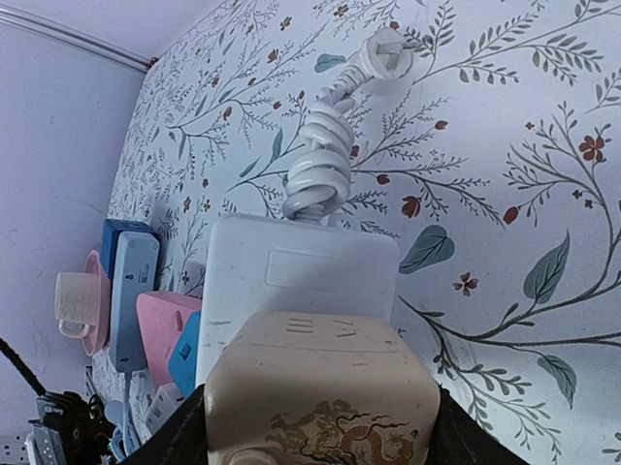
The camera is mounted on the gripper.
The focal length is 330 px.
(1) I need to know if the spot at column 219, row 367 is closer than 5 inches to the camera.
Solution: yes
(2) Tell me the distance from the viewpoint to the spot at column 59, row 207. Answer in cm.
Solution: approx. 56.2 centimetres
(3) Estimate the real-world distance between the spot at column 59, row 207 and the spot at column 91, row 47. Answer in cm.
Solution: approx. 36.7 centimetres
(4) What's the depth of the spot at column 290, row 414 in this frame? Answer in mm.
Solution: approx. 65 millimetres
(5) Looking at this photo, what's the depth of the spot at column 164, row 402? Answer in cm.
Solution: approx. 21.4 centimetres
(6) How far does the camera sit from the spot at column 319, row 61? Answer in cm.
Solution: approx. 23.4 centimetres
